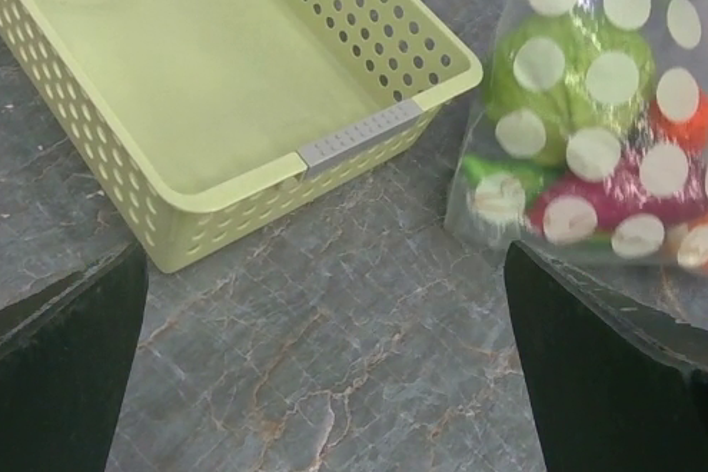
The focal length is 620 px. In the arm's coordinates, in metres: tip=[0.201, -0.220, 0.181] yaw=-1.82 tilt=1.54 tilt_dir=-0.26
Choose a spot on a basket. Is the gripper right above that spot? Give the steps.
Basket: pixel (242, 65)
Where the gripper would land: (212, 445)
Offset right in the picture ≈ -0.009 m (as if seen from straight overhead; perspective puts the point's pixel right of the landing spot)
Offset up in the picture ≈ 0.239 m
Picture right, in the arm's axes = (cos(yaw), sin(yaw)) = (cos(-1.82), sin(-1.82)) = (-0.247, -0.969)
Picture up, in the arm's axes = (-sin(yaw), cos(yaw)) = (0.969, -0.247)
Move = offset right × picture right + offset up × picture up = -0.009 × (-0.247, -0.969) + 0.239 × (0.969, -0.247) = (0.234, -0.050) m
Target = tip + move = (0.201, -0.220) + (0.234, -0.050) = (0.435, -0.270) m
Distance to move = √(0.234² + (-0.050)²) = 0.239 m
Lined up (within 0.02 m)? 0.239 ≥ 0.02, so no
